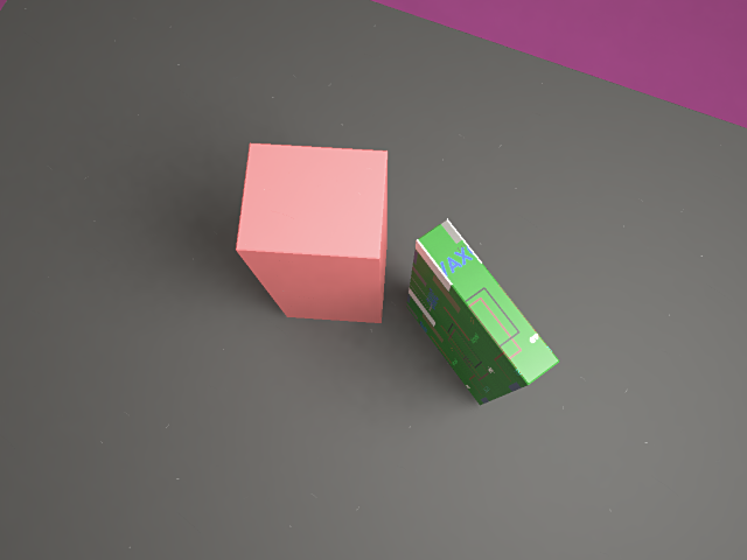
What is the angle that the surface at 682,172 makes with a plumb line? 90 deg
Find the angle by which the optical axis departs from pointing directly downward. 15 deg
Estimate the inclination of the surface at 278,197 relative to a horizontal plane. 0 deg
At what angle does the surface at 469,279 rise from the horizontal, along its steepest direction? 0 deg
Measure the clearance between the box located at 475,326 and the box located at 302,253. 21 millimetres
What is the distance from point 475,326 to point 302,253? 113 millimetres
